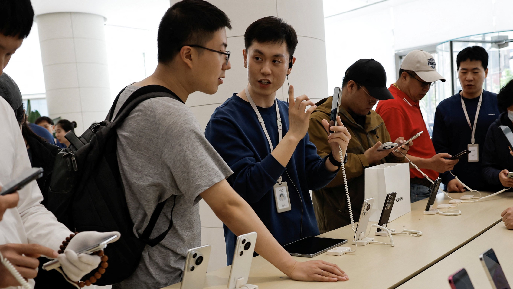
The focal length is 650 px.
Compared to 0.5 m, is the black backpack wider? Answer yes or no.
no
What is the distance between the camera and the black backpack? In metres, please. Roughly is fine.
roughly 1.5 m
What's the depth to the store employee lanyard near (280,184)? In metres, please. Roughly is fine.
roughly 2.0 m
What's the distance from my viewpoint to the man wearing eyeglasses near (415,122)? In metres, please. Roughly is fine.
roughly 2.9 m
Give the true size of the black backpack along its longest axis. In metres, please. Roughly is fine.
roughly 0.5 m
